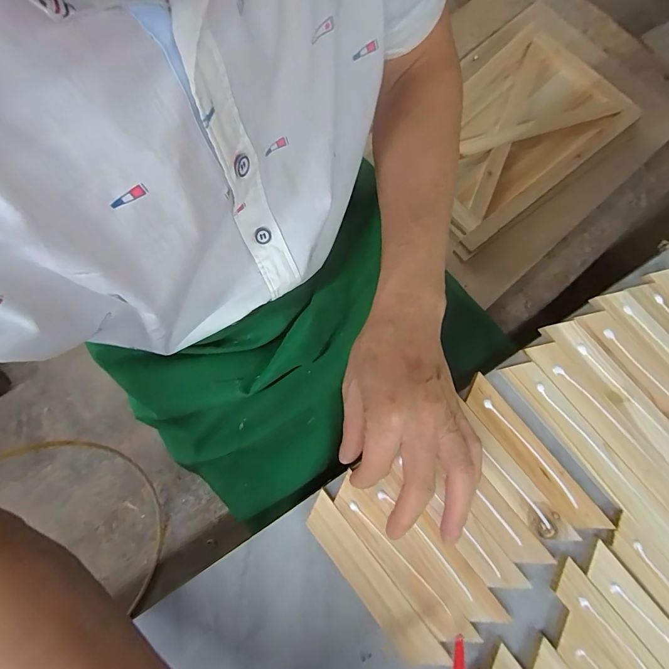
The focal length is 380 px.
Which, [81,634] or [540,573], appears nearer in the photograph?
[81,634]

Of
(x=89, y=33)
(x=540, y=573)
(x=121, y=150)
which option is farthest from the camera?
(x=540, y=573)

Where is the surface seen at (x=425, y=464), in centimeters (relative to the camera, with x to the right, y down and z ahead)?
(5.5, 7.9, 23.1)

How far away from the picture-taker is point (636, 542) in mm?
276

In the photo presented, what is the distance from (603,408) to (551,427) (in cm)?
4.3

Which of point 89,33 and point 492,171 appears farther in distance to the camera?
point 492,171

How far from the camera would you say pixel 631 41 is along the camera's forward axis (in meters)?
0.700

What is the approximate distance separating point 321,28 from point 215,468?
0.428 metres

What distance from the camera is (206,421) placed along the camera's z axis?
401mm

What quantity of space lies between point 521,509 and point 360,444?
0.436 feet

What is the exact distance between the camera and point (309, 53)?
19.4 centimetres

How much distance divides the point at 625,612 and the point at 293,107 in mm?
405

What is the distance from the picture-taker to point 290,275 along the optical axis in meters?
0.285

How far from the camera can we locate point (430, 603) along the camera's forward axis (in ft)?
0.884

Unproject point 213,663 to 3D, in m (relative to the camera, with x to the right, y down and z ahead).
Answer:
(-0.086, 0.234, 0.268)

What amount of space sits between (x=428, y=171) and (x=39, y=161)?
9.35 inches

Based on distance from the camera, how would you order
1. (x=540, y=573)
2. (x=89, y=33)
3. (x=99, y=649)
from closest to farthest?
(x=89, y=33) → (x=99, y=649) → (x=540, y=573)

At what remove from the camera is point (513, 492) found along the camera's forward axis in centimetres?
28.5

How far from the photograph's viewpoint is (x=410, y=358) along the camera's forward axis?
0.246m

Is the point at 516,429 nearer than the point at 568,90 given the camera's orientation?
Yes

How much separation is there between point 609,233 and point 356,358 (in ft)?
1.869

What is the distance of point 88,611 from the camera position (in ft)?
0.715

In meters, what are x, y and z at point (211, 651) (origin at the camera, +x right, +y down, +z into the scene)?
(-0.088, 0.227, 0.270)
